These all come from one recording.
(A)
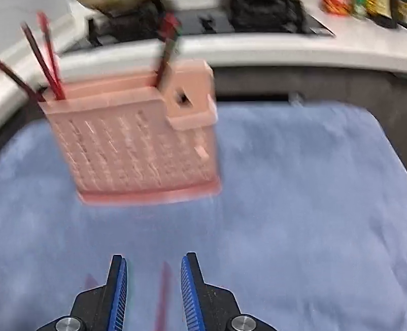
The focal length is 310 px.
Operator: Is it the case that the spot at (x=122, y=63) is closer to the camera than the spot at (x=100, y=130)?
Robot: no
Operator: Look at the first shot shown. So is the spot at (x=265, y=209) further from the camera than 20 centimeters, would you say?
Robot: yes
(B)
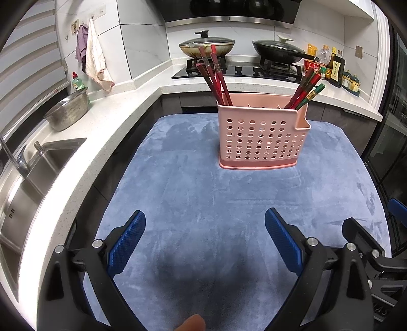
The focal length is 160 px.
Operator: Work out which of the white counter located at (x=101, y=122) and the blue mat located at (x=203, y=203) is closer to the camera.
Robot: the blue mat
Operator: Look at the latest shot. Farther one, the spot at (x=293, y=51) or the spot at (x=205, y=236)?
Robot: the spot at (x=293, y=51)
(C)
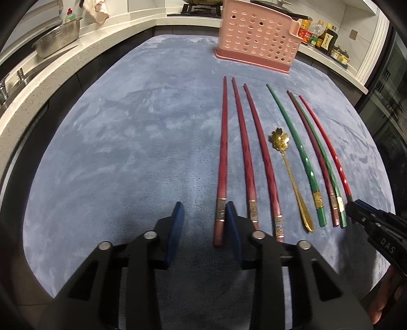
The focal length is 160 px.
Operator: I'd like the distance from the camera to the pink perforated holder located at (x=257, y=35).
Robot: 22.1 centimeters
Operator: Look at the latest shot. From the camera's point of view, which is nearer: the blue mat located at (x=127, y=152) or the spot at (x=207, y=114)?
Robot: the blue mat located at (x=127, y=152)
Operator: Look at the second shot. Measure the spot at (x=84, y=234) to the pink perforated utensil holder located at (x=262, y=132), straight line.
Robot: 44.7 centimeters
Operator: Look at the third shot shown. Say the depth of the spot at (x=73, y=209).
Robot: 10.8 centimeters
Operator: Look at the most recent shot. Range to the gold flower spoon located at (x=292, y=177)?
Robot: 14.6 centimeters
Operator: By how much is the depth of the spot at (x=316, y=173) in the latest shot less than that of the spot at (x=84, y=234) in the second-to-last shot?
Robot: 11.1 centimeters
